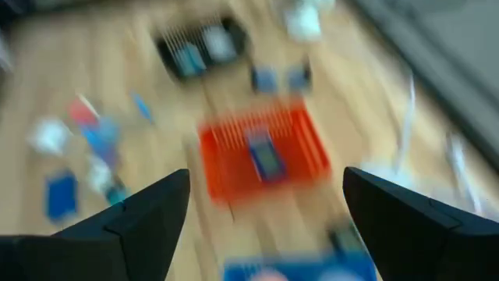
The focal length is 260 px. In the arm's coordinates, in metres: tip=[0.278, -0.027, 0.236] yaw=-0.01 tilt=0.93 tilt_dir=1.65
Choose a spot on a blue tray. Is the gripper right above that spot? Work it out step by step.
Blue tray: pixel (300, 269)
Where the gripper would land: (279, 258)
Offset right in the picture ≈ 0.025 m
Offset up in the picture ≈ -0.014 m
Picture right, in the arm's axes = (cos(yaw), sin(yaw)) = (cos(-0.01), sin(-0.01)) = (1.000, -0.010)
Picture up, in the arm's axes = (-sin(yaw), cos(yaw)) = (0.010, 1.000)
Move = offset right × picture right + offset up × picture up = 0.025 × (1.000, -0.010) + (-0.014) × (0.010, 1.000) = (0.025, -0.014) m
New position = tip + move = (0.278, -0.027) + (0.025, -0.014) = (0.303, -0.041) m
Distance to move = √(0.025² + (-0.014)²) = 0.029 m
Lined up (within 0.02 m)? 0.029 ≥ 0.02, so no
